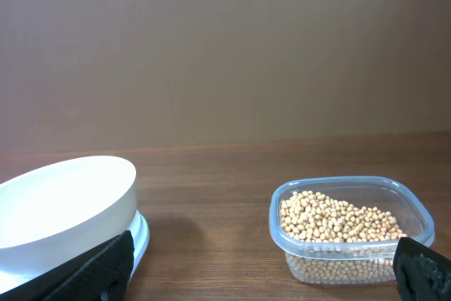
is the white bowl seen at (69, 201) more right than the gripper fingers
=> No.
Project the fingertip-to-white bowl seen at (69, 201) vector onto the approach axis: how long is it? Measure in millimetres.
=> 228mm.
